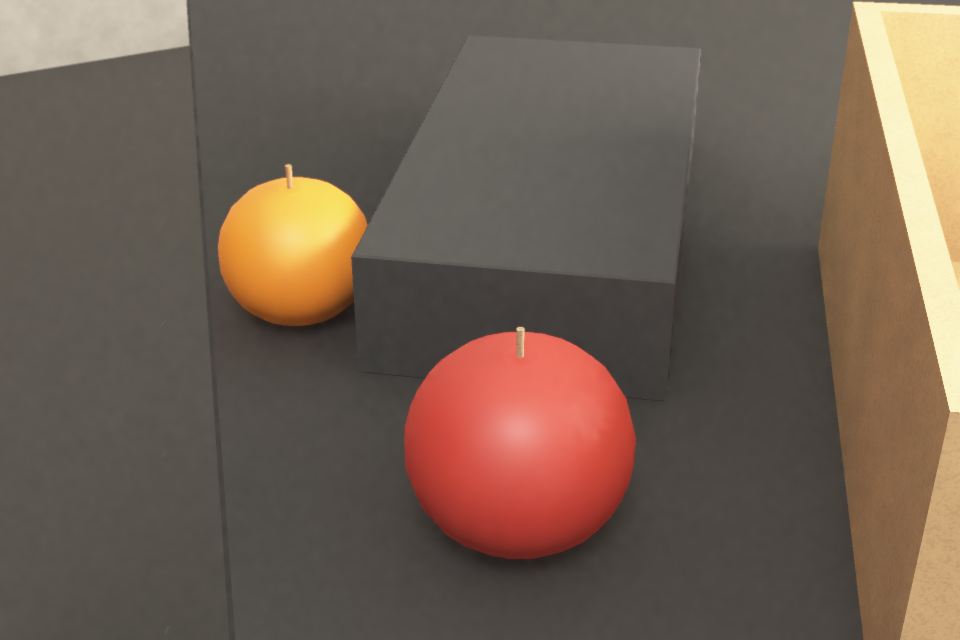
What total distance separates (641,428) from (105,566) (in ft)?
4.162

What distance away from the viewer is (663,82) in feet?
2.196

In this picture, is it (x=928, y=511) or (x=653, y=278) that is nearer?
(x=928, y=511)

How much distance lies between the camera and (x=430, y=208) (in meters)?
0.557

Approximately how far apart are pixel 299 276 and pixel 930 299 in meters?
0.267

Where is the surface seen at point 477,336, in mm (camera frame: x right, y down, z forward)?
(-1, 7, 534)

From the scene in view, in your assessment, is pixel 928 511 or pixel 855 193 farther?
pixel 855 193

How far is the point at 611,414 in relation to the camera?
16.96 inches

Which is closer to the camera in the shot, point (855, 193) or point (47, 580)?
point (855, 193)

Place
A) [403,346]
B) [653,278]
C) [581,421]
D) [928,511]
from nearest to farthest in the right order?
1. [928,511]
2. [581,421]
3. [653,278]
4. [403,346]

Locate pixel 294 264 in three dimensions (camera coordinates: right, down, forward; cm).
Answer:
(-7.5, -2.3, 54.7)

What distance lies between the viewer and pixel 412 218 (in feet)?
1.802

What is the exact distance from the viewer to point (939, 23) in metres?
0.565

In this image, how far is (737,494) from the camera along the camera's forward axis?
0.486m

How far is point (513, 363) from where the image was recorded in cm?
43.1

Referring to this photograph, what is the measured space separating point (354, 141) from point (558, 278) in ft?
0.874

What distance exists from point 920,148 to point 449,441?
0.290 m

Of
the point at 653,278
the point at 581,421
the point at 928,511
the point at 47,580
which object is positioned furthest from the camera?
the point at 47,580

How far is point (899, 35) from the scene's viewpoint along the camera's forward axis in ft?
1.871

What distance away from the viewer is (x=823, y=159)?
722 mm

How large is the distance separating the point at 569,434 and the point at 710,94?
42.9 centimetres

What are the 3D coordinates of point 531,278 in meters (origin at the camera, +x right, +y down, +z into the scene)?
(0.020, -0.016, 0.515)

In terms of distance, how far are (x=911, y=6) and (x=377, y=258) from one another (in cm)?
25.2
